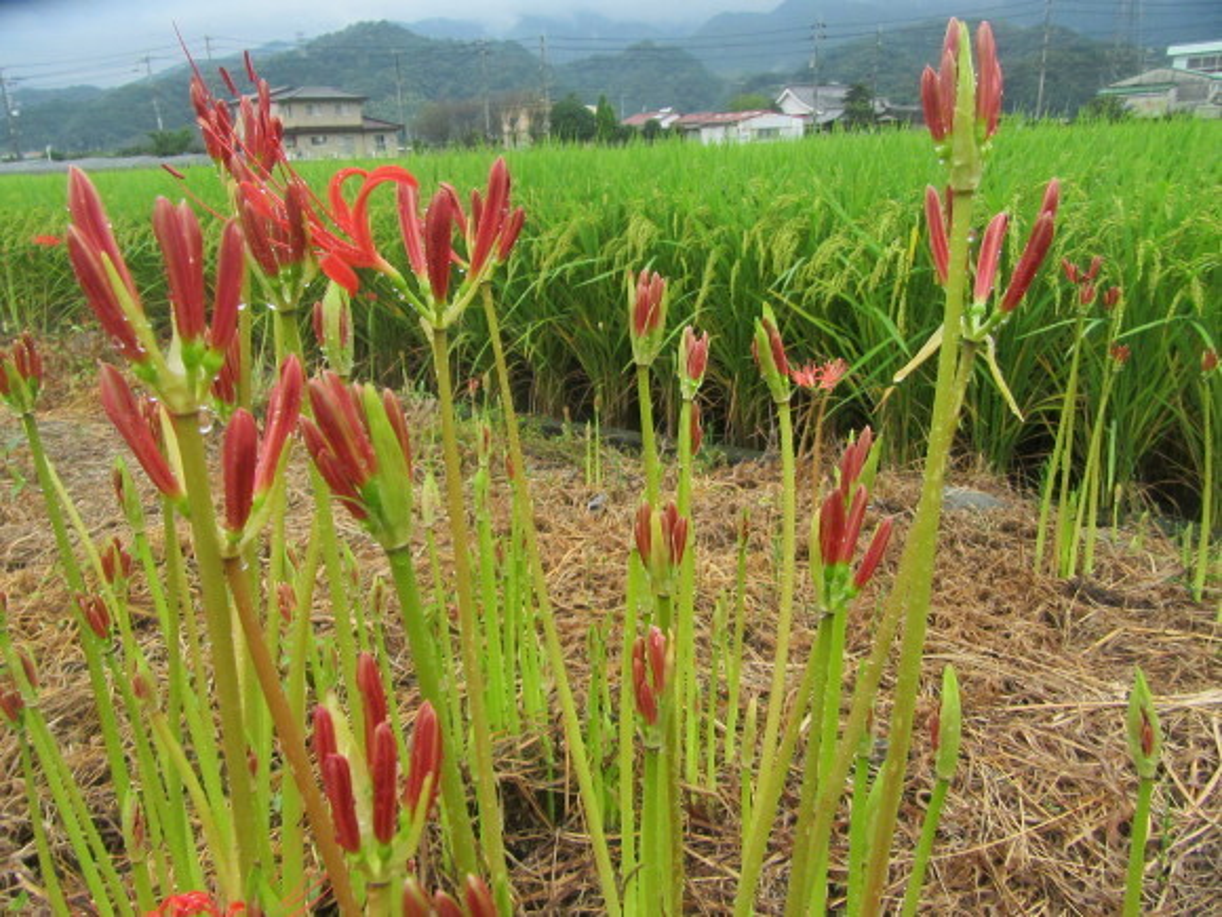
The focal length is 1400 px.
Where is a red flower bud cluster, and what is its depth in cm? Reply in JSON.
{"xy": [652, 671], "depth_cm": 73.6}
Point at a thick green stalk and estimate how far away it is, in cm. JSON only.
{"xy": [911, 578], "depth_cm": 75.7}
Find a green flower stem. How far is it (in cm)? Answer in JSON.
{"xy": [220, 633], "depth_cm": 62.0}
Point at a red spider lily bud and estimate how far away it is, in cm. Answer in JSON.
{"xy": [182, 264], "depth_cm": 58.3}
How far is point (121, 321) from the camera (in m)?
0.580
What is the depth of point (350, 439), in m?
0.633
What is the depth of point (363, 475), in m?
0.642
